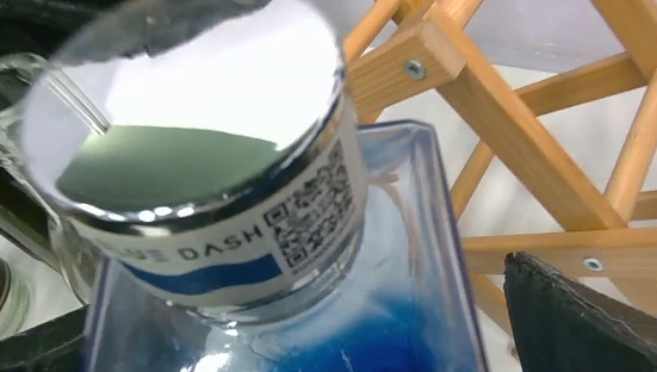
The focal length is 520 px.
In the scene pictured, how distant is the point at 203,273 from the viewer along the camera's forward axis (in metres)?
0.067

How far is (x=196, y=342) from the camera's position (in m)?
0.084

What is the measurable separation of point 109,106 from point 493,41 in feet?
1.512

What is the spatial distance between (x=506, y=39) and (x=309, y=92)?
0.454 metres

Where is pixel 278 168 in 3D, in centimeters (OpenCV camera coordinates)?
(-0.6, -0.2, 5.9)

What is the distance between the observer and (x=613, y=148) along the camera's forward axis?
1.317 ft

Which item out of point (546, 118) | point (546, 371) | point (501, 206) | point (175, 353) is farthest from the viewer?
point (546, 118)

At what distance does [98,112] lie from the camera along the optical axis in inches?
2.64

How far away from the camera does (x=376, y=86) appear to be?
0.181 meters

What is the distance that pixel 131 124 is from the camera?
6.5 centimetres

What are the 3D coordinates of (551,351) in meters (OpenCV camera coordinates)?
(0.049, 0.036, 0.109)

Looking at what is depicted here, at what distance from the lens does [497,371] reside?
0.321 m

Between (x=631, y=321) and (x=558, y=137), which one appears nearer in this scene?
(x=631, y=321)

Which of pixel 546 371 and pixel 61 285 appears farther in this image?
pixel 61 285

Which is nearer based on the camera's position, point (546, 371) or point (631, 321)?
point (631, 321)

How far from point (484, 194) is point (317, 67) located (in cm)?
35.3

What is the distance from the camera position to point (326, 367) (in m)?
0.079

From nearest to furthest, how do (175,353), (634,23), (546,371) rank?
(175,353)
(546,371)
(634,23)

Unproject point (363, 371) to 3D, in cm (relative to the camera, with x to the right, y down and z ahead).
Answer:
(0.5, 2.8, 7.8)

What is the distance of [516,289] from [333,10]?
42.9cm

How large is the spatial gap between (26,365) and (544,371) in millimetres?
101

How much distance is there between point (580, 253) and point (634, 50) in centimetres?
11.1

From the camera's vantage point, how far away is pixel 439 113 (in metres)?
0.450
